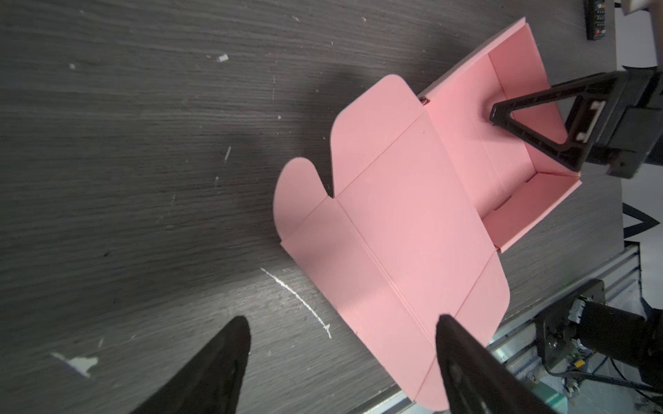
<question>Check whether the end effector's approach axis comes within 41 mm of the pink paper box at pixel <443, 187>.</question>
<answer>No.</answer>
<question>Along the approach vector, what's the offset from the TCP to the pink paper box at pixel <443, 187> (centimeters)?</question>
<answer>Around 9.1 cm to go.</answer>
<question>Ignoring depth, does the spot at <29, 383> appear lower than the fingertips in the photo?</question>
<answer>Yes.</answer>
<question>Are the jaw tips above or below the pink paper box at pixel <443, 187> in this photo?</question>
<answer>In the photo, the jaw tips are below the pink paper box at pixel <443, 187>.</answer>
